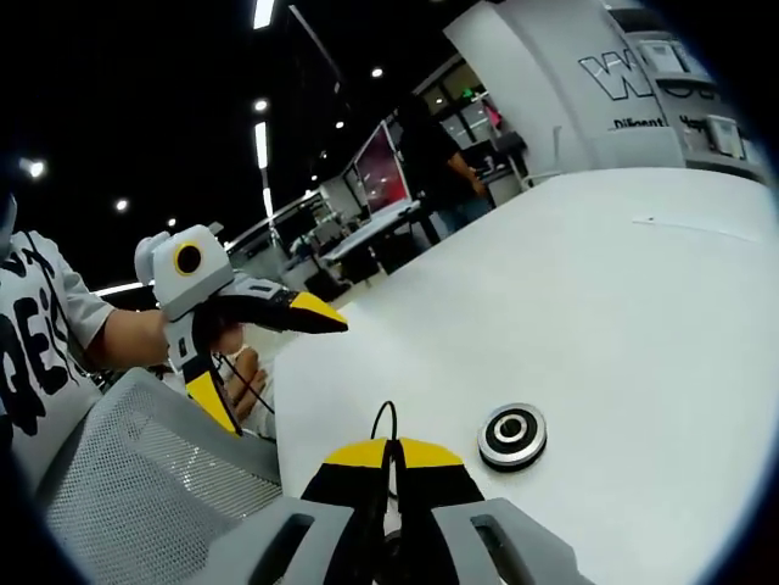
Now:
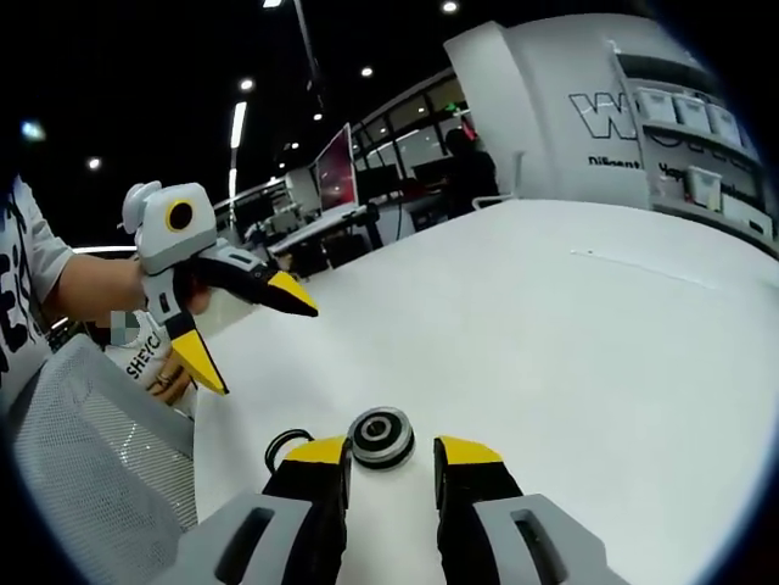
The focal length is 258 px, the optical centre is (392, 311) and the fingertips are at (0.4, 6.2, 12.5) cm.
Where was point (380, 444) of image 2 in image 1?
[514, 445]
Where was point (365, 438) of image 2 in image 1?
[499, 439]
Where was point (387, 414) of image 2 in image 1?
[522, 413]
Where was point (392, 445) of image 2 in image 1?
[528, 446]
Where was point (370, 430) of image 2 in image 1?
[503, 431]
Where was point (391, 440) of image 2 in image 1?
[526, 441]
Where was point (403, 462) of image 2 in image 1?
[536, 461]
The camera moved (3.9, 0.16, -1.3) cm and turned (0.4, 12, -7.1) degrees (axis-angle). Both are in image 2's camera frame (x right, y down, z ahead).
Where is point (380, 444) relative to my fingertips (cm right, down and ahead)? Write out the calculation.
Match in image 1: (514, 445)
Lens distortion: too large to triangulate
Depth by eye ~ 13.8 cm
Right of the camera ~ -0.7 cm
Down from the camera ~ 7.8 cm
From the fingertips = (right, down, depth) - fingertips = (-0.7, 7.8, 13.8) - (0.4, 6.2, 12.5) = (-1.1, 1.6, 1.3) cm
Is that point where the fingertips would close? maybe
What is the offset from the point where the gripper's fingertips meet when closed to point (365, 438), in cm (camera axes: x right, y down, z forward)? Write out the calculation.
Match in image 1: (499, 439)
Lens distortion: too large to triangulate
Depth by eye ~ 14.4 cm
Right of the camera ~ -1.6 cm
Down from the camera ~ 7.8 cm
From the fingertips = (right, down, depth) - fingertips = (-1.6, 7.8, 14.4) - (0.4, 6.2, 12.5) = (-2.0, 1.6, 1.9) cm
Is that point where the fingertips would close? no
